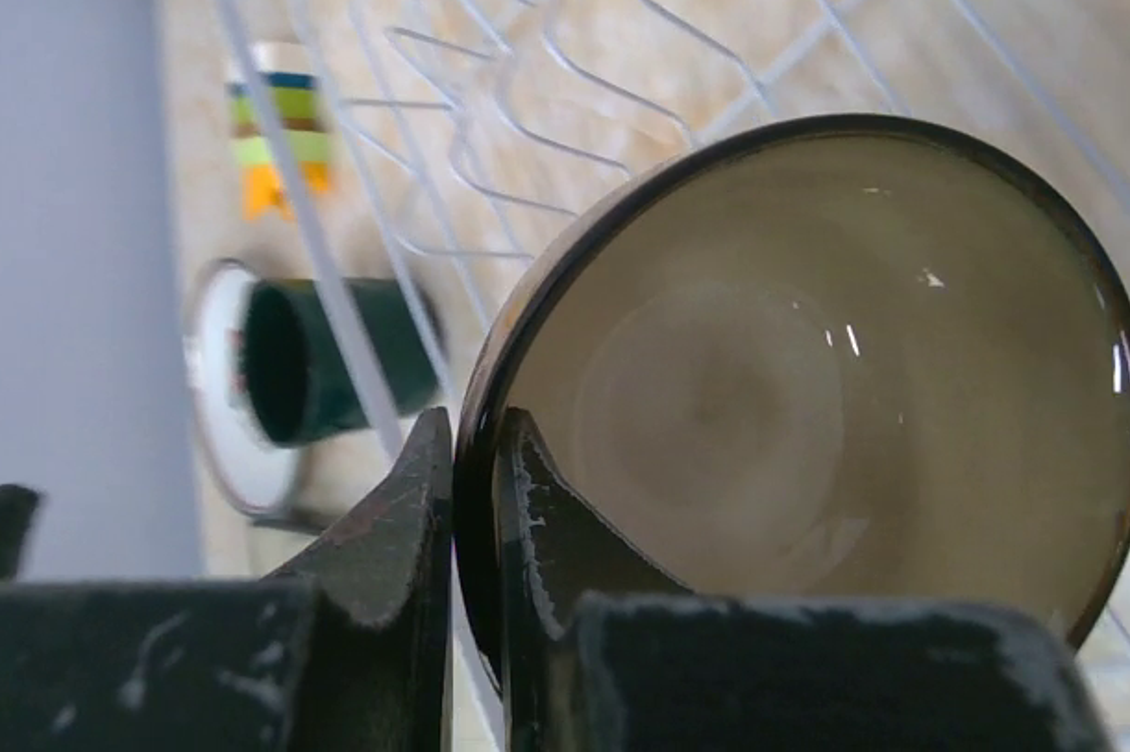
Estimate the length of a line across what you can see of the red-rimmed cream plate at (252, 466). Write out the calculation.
True span ≈ 21.4 cm
Edges: (206, 272), (265, 516)
Span in pixels = √((265 − 206)² + (516 − 272)²) = 251 px
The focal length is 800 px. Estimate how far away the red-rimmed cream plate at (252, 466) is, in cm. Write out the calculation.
Distance from the camera = focal length × true span / span in pixels = 800 × 21.4 / 251 = 68.2 cm
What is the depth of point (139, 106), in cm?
77.3
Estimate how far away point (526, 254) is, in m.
0.39
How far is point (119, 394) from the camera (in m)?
0.76
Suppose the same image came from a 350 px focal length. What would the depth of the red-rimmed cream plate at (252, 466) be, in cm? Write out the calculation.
Distance from the camera = focal length × true span / span in pixels = 350 × 21.4 / 251 = 29.8 cm
